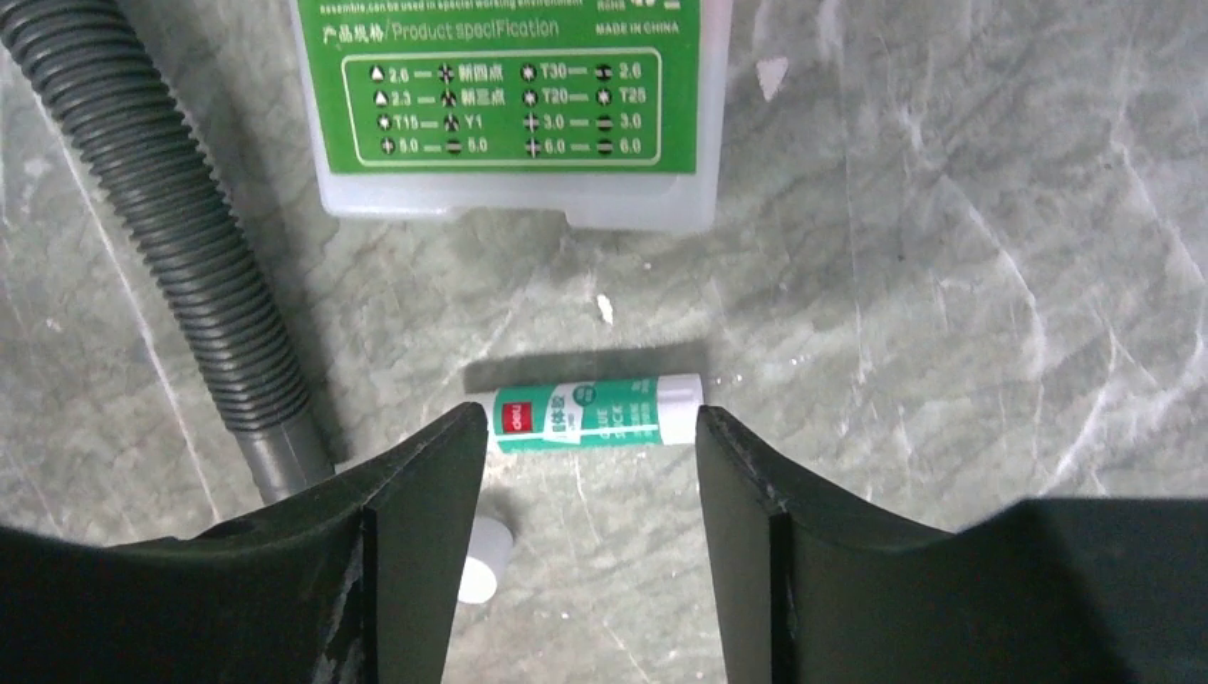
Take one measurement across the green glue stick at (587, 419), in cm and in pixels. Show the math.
True span ~ 1.9 cm
Edges: (585, 382), (590, 447)
Apparent span = sqrt((590 - 585)**2 + (447 - 382)**2) = 65 px
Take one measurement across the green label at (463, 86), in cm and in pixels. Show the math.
True span ~ 7.5 cm
Edges: (314, 86), (697, 86)
Apparent span = 697 - 314 = 383 px
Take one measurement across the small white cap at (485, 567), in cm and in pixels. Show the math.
True span ~ 2.7 cm
Edges: (478, 603), (496, 521)
Apparent span = sqrt((496 - 478)**2 + (603 - 521)**2) = 84 px
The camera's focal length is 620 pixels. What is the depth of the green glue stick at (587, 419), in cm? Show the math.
Depth = focal length * true span / apparent span = 620 * 1.9 / 65 = 18.1 cm
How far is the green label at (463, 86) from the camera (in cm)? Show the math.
Depth = focal length * true span / apparent span = 620 * 7.5 / 383 = 12.1 cm
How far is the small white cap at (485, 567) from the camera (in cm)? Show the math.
Depth = focal length * true span / apparent span = 620 * 2.7 / 84 = 19.9 cm
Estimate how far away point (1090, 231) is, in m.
0.15
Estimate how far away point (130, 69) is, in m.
0.15
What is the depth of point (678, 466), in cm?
19.9
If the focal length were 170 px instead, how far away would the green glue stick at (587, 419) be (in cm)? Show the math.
Depth = focal length * true span / apparent span = 170 * 1.9 / 65 = 5.0 cm
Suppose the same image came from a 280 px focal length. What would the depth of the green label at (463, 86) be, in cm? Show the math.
Depth = focal length * true span / apparent span = 280 * 7.5 / 383 = 5.5 cm
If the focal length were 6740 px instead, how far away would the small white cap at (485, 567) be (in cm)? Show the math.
Depth = focal length * true span / apparent span = 6740 * 2.7 / 84 = 216.6 cm
